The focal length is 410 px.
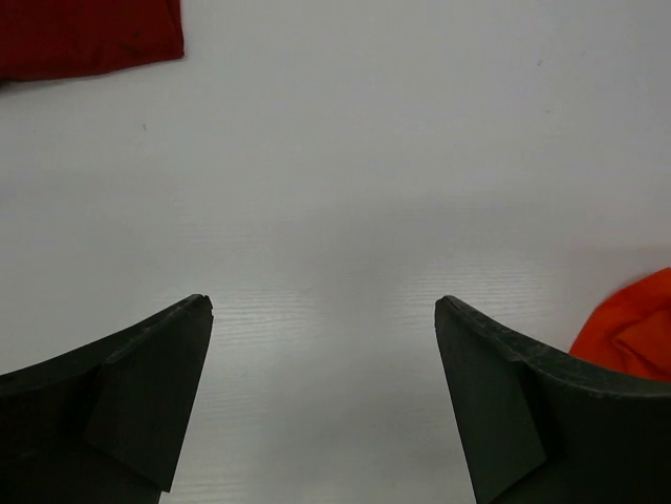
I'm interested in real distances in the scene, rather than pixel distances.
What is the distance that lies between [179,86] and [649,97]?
0.429 meters

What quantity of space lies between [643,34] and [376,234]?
1.083 feet

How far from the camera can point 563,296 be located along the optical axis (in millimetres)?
333

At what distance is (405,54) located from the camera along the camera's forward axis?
0.376 meters

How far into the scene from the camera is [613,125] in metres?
0.368

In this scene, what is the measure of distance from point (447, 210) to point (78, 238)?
0.995 feet

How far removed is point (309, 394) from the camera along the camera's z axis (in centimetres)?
31.0

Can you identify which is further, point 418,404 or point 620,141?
point 620,141

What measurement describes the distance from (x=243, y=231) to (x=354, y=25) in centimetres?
22.1

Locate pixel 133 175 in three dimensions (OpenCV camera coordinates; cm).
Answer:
(-17.2, -6.9, 34.2)

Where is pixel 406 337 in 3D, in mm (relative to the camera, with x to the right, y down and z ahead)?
(53, 62, 321)

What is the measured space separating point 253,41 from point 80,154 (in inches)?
7.14

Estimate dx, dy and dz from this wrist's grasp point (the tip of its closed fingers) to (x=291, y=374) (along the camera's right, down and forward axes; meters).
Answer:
(-0.030, 0.072, 0.163)

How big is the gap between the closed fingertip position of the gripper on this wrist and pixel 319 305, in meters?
0.177

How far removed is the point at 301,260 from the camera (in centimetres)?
33.2

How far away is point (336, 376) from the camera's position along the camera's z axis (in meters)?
0.313

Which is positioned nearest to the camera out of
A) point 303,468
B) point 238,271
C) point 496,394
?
point 496,394

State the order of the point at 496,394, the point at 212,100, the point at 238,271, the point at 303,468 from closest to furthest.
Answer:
the point at 496,394 → the point at 303,468 → the point at 238,271 → the point at 212,100

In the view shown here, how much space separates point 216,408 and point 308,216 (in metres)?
0.165

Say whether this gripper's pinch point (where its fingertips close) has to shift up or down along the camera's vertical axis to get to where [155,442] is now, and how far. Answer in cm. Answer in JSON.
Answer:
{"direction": "down", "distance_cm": 3.2}

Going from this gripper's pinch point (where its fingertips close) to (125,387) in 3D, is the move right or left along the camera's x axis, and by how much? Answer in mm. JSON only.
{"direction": "left", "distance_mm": 42}

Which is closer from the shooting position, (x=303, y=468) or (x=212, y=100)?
(x=303, y=468)

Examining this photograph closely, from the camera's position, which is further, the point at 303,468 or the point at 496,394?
the point at 303,468

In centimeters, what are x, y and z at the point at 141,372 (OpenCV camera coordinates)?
(-4.8, 2.8, 9.9)

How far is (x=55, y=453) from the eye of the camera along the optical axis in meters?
0.069

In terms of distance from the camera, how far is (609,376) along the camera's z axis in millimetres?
76

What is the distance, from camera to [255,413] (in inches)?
12.03
